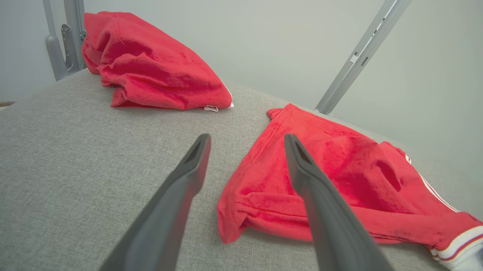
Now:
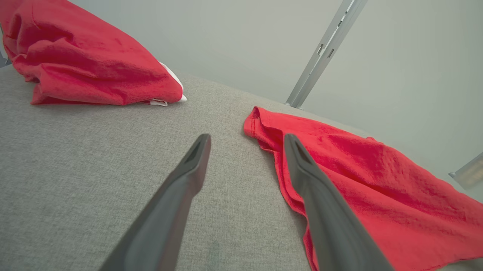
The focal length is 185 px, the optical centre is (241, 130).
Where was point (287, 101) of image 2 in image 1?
[317, 107]
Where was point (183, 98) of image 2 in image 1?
[231, 105]
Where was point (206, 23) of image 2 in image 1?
[242, 31]
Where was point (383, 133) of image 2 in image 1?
[417, 144]
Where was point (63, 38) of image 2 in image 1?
[143, 53]
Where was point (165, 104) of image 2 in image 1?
[216, 109]
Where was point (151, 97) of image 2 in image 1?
[207, 103]
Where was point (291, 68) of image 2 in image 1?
[322, 75]
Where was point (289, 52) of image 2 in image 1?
[322, 60]
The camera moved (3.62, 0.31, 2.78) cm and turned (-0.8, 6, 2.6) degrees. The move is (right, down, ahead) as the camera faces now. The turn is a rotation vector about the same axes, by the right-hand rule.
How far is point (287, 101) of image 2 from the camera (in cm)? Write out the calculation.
Match in image 1: (317, 107)
Lens distortion: small
With the camera's turn undone = (317, 107) rotated by (0.8, -6, -2.6) degrees = (294, 102)
Shift in x = 294 - 287 = 7 px, too small to triangulate
Estimated depth ≈ 78.9 cm
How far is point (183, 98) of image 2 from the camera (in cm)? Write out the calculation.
Match in image 1: (231, 105)
Lens distortion: small
With the camera's turn undone = (231, 105) rotated by (0.8, -6, -2.6) degrees = (210, 103)
Shift in x = 210 - 183 = 27 px
Pixels from centre = 210 - 241 = -31 px
Depth = (focal length × move right - pixels from centre × move ahead) / shift = (185 × 3.62 - (-31) × 2.78) / 27 = (669.7 - (-86.18)) / 27 = 755.88 / 27 = 28.0 cm
